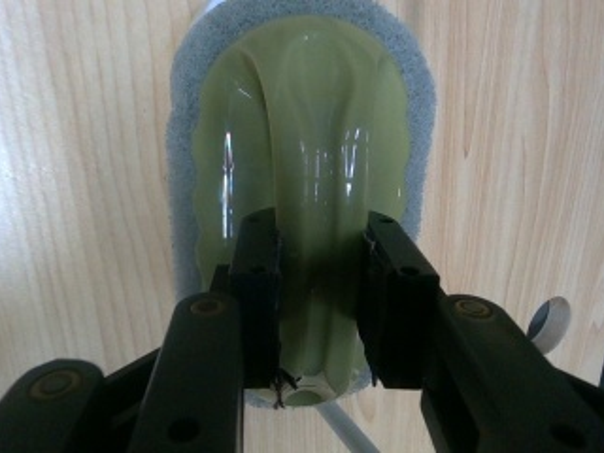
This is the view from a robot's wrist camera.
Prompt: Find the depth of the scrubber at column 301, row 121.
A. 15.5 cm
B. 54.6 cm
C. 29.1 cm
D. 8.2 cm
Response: D. 8.2 cm

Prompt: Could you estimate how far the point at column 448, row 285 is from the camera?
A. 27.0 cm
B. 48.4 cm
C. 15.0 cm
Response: A. 27.0 cm

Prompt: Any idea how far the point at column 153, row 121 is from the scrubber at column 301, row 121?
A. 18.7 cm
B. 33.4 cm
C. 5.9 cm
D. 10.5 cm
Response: D. 10.5 cm

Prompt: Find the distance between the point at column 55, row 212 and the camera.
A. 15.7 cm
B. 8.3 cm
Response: A. 15.7 cm

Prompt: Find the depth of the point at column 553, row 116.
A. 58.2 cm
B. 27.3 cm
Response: B. 27.3 cm

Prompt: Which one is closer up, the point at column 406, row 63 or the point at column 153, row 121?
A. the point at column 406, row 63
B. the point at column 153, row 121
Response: A. the point at column 406, row 63

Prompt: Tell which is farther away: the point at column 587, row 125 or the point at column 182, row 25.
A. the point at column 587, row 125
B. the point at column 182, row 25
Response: A. the point at column 587, row 125

